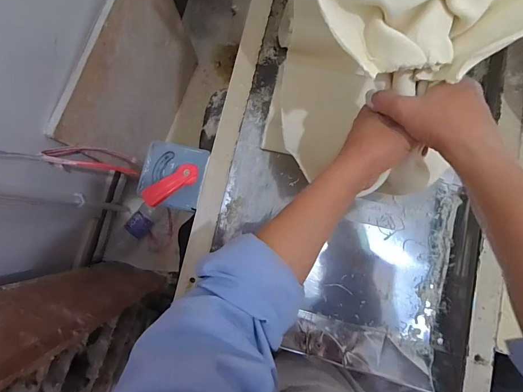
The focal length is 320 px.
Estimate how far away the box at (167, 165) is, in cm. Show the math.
Edges: (180, 145), (165, 206)
Actual span ≈ 9.0 cm
Span in the image = √((180 − 165)² + (206 − 145)²) = 63 px
Distance = focal length × actual span ÷ span in the image = 320 × 9.0 ÷ 63 = 45.7 cm
